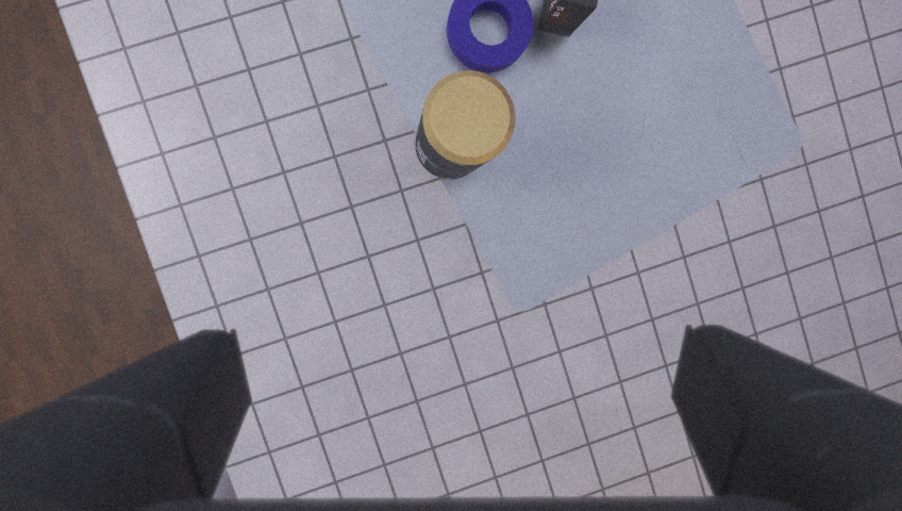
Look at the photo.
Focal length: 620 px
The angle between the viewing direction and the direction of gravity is 6 degrees.
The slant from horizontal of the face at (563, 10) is 90 degrees.
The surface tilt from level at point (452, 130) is 0 degrees.
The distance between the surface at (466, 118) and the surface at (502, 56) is 13.8 centimeters.
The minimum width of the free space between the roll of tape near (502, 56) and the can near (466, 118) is 3.4 centimeters.
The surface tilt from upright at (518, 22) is 89 degrees.
